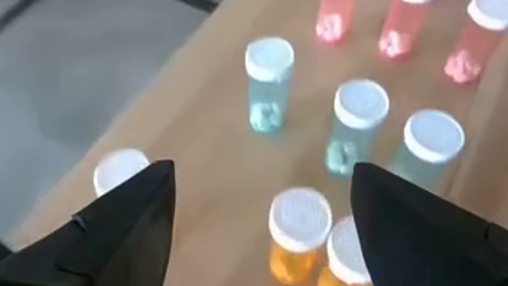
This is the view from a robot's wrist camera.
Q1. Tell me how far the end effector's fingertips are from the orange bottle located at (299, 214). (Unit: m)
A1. 0.094

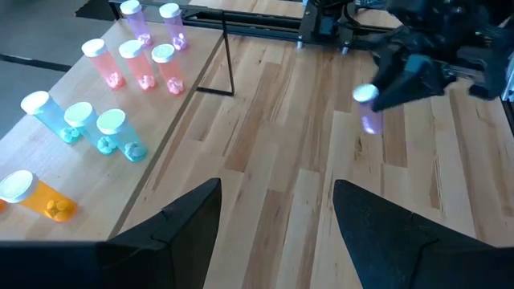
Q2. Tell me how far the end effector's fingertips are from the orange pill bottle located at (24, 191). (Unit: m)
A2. 0.220

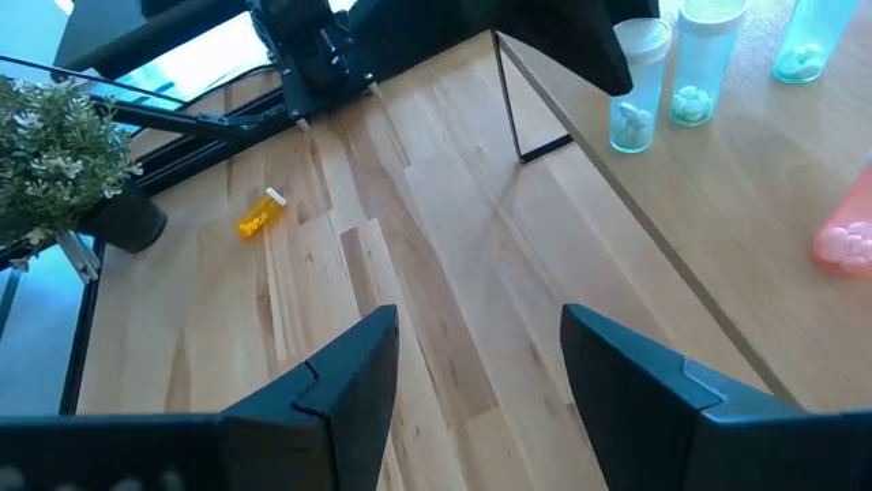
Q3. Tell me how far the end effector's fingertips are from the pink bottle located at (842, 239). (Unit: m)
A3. 0.163

